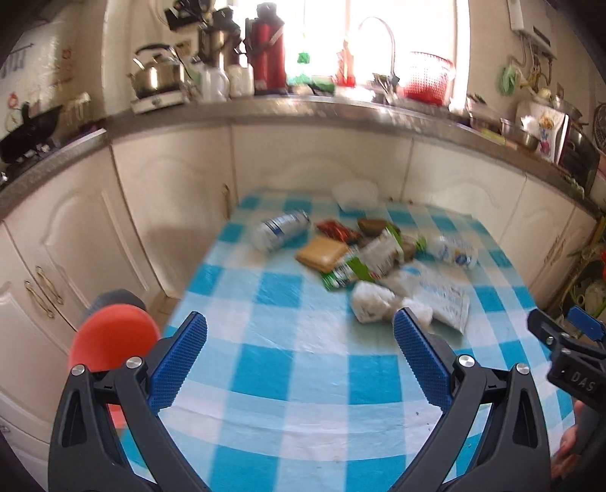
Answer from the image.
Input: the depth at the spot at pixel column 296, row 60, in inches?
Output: About 28.9 in from the camera.
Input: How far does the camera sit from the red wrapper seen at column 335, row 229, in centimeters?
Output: I'd say 37.9 cm.
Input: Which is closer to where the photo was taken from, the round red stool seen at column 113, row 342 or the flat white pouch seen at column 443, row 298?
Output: Looks like the flat white pouch.
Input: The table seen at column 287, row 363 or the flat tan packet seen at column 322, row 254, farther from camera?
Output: It would be the flat tan packet.
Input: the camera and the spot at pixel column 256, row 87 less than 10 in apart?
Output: No
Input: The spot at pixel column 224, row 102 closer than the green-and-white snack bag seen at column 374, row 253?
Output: No
